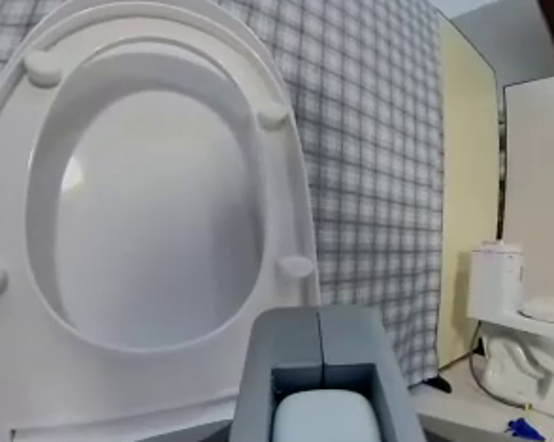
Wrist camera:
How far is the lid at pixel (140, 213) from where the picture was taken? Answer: ~296mm
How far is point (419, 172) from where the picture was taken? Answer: ~927mm
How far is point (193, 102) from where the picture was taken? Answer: ~350mm
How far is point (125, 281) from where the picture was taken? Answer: ~272mm
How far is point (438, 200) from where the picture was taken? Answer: ~997mm
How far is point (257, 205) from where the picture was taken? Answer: ~324mm
